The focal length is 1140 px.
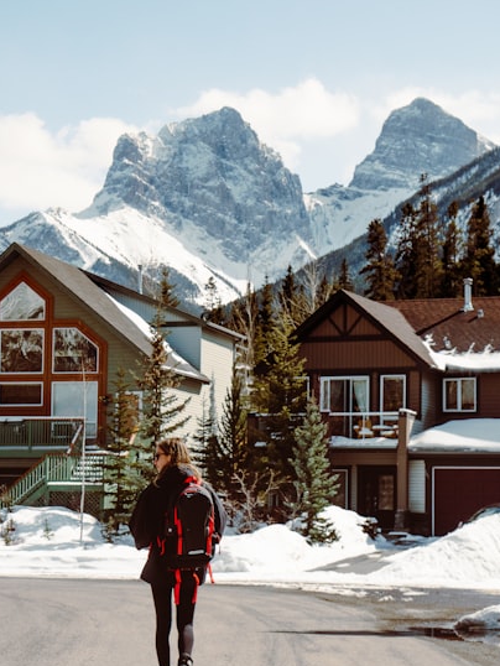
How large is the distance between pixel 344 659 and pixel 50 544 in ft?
69.3

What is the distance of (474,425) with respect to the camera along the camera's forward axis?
1625 inches

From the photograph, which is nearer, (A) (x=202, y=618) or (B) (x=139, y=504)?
(B) (x=139, y=504)

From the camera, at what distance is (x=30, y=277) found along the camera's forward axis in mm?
41876

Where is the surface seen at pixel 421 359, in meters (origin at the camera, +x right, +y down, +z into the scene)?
(6.09, 0.95, 40.31)

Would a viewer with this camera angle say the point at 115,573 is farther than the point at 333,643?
Yes

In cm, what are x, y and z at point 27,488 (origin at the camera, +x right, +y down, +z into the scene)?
(-707, 494, 3626)

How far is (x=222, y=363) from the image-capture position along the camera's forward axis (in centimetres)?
4721

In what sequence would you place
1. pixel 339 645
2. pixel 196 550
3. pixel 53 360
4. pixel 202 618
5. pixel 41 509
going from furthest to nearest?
pixel 53 360 > pixel 41 509 > pixel 202 618 > pixel 339 645 > pixel 196 550

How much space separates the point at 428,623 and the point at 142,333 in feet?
90.5

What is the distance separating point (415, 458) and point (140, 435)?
10152 mm

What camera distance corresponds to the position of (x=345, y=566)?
93.5 ft

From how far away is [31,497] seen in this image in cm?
3606

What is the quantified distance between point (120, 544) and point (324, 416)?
11.3 m

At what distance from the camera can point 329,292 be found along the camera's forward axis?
7503 cm

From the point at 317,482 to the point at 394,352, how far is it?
8.87m

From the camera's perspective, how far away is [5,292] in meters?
42.1

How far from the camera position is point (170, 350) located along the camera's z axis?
43.0 meters

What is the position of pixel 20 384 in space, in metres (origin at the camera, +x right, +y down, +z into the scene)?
(-8.34, 1.87, 41.47)

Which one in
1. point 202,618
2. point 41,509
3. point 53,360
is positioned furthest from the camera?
point 53,360

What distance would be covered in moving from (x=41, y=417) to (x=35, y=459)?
65.6 inches

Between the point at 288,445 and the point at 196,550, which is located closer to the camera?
the point at 196,550

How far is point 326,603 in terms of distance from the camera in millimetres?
18384
